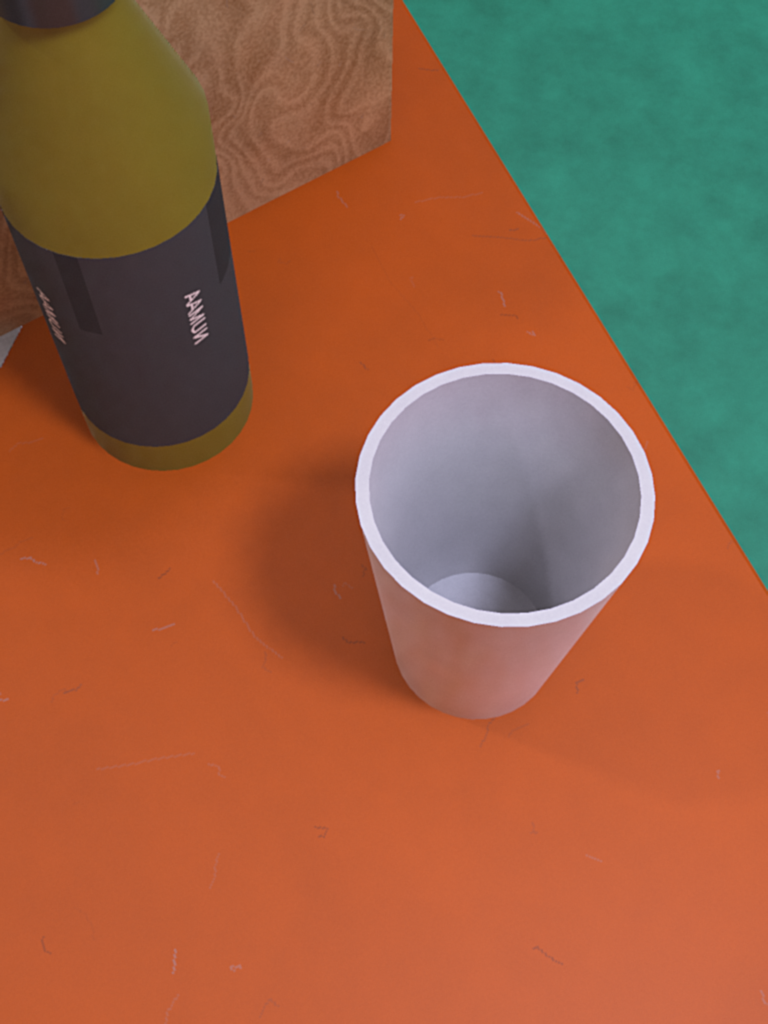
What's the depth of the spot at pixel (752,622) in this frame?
It's roughly 36.0 cm from the lens.

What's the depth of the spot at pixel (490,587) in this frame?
It's roughly 36.0 cm from the lens.

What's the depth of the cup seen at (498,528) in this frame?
It's roughly 34.0 cm from the lens.

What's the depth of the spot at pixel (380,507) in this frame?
It's roughly 29.2 cm from the lens.

